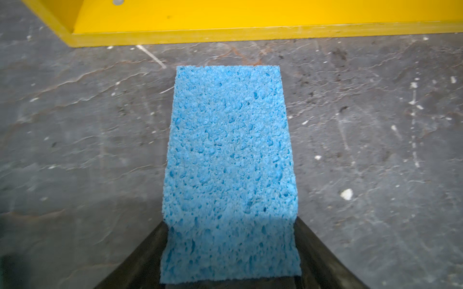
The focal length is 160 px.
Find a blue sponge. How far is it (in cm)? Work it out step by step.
Pixel: (230, 200)
Opposite edges: (165, 175), (294, 174)
Size in the image = √((294 - 165)² + (175 - 174)²) = 129 px
Physical size ≈ 7.4 cm
Distance from the camera = focal length × physical size / size in the image = 160 × 7.4 / 129 = 9.2 cm
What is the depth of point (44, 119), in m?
0.119
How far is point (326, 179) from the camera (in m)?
0.109
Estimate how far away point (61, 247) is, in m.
0.093
